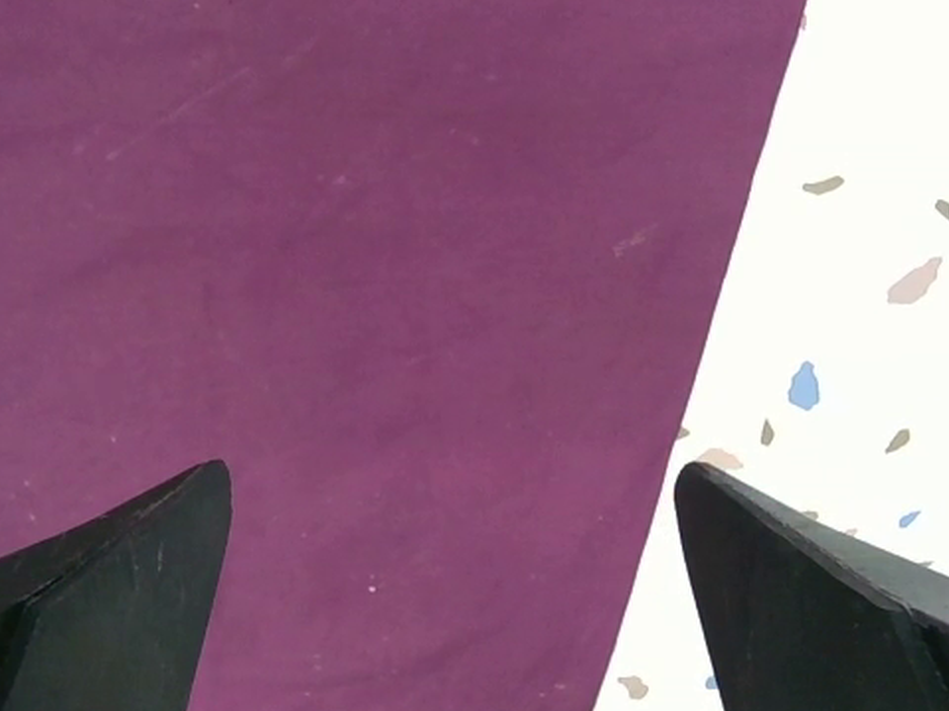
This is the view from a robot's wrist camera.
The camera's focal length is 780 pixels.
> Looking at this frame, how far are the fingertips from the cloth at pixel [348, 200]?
roughly 14.5 cm
